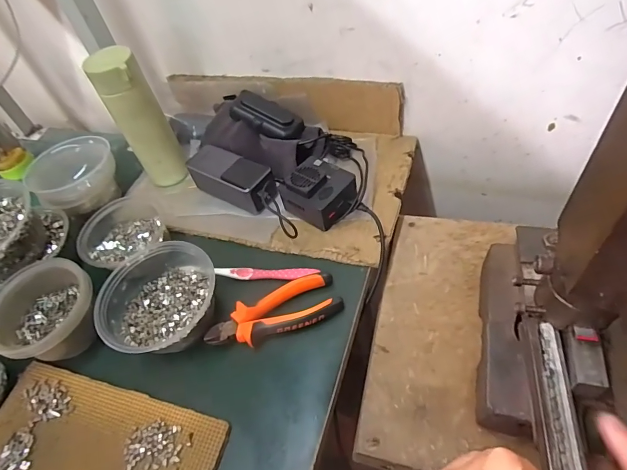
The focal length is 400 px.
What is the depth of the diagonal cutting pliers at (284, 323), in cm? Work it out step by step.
Edge pixels: (205, 333), (331, 284)
True size across the view ≈ 15.2 cm
Size in the image = sqrt((331 - 205)^2 + (333 - 284)^2) = 135 px
Depth = focal length * true size / size in the image = 400 * 15.2 / 135 = 45.0 cm
